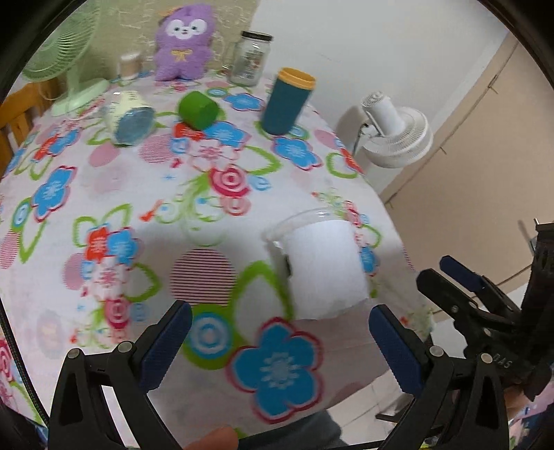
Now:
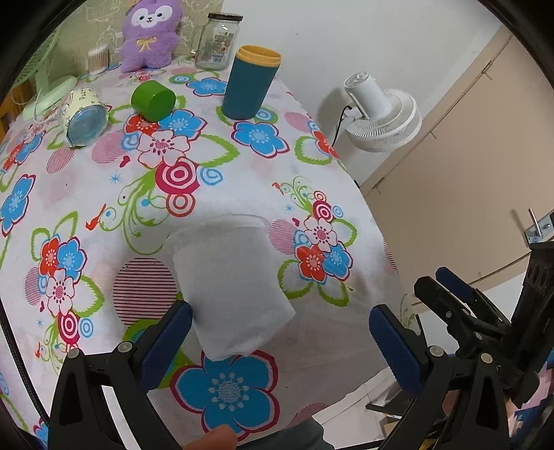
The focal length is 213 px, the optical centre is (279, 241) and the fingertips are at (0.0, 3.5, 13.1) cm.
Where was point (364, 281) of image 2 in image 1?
[388, 277]
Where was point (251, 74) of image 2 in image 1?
[290, 95]
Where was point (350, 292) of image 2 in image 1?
[378, 286]
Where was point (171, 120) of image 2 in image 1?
[215, 130]
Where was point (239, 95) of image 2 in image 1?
[278, 113]
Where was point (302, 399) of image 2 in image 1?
[341, 379]
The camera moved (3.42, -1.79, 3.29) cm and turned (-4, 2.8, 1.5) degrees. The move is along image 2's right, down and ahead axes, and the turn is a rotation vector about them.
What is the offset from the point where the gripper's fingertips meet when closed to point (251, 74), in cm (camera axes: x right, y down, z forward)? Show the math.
Same point in image 1: (290, 95)
Lens distortion: too large to triangulate
Estimated depth: about 20.2 cm
Right of the camera: about -3.4 cm
Down from the camera: about -20.7 cm
From the fingertips = (right, down, depth) - fingertips = (-3.4, -20.7, 20.2) - (0.0, 3.5, 13.1) = (-3.4, -24.2, 7.1) cm
Is that point where the fingertips would close? no
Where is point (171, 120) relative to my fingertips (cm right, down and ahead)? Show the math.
Same point in image 1: (215, 130)
Lens distortion: too large to triangulate
Estimated depth: about 22.8 cm
Right of the camera: about -14.7 cm
Down from the camera: about -16.5 cm
From the fingertips = (right, down, depth) - fingertips = (-14.7, -16.5, 22.8) - (0.0, 3.5, 13.1) = (-14.7, -20.0, 9.7) cm
Is that point where the fingertips would close? no
